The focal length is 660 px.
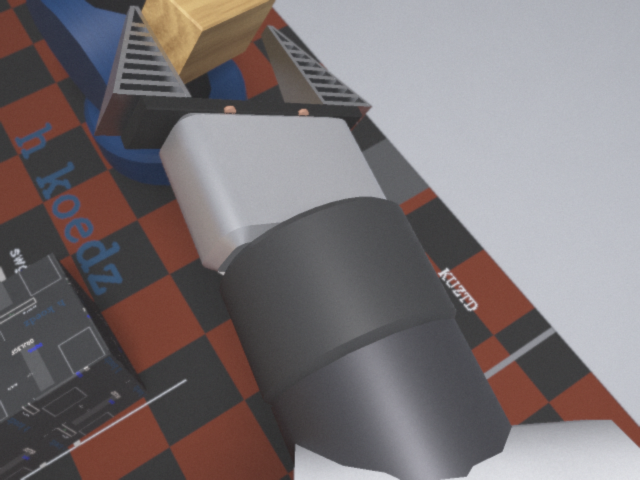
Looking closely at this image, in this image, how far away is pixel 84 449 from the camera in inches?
15.04

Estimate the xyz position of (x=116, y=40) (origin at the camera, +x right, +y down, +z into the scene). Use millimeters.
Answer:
(-112, -110, 360)

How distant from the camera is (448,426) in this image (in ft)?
0.591

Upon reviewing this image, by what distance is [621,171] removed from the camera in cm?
119.6

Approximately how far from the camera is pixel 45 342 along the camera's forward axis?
1.093ft

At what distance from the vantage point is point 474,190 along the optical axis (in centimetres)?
118.5

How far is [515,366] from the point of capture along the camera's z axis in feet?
1.307

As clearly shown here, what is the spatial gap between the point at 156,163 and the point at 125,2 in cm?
11.5

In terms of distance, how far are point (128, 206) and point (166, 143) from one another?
0.248 metres

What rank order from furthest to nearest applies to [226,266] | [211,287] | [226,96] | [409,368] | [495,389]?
[226,96] > [211,287] > [495,389] > [226,266] > [409,368]

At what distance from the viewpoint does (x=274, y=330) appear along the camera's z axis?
19.7 cm

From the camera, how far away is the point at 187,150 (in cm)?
21.7

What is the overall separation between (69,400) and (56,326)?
39 millimetres

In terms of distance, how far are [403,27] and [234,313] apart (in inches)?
50.27

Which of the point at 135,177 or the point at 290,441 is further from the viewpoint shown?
the point at 135,177

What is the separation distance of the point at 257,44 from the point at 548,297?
743mm

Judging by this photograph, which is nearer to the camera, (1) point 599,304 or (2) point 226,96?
(2) point 226,96

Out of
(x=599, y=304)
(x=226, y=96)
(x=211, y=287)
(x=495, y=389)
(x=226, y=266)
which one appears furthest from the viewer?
(x=599, y=304)

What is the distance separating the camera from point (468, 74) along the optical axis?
131.6 centimetres

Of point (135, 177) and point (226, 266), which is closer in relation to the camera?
point (226, 266)

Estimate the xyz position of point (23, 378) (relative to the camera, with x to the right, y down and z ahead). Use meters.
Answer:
(-0.147, 0.069, 0.324)

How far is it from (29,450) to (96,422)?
3.8cm

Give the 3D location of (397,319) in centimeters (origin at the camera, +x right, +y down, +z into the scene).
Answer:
(2.2, 2.3, 19.0)
